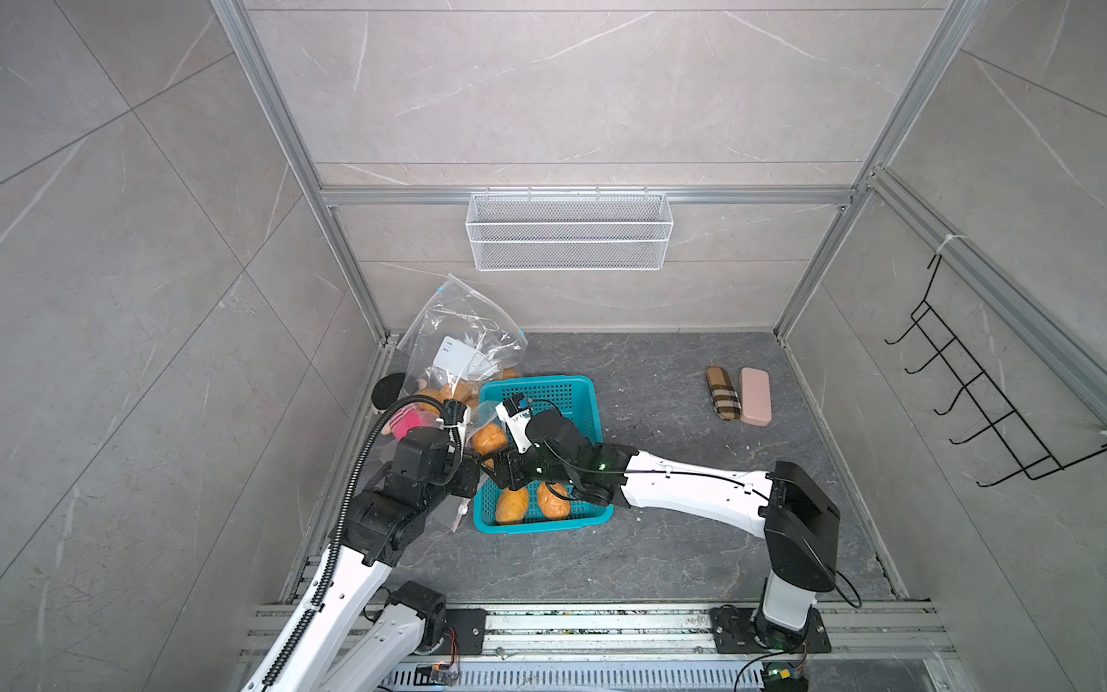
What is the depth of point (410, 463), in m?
0.518
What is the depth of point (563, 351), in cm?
119.0
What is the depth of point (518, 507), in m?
0.847
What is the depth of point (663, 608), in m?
0.785
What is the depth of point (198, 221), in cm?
65.0
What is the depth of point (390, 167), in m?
0.901
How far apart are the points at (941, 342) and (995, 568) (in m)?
0.375
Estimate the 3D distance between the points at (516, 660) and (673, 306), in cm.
92.1
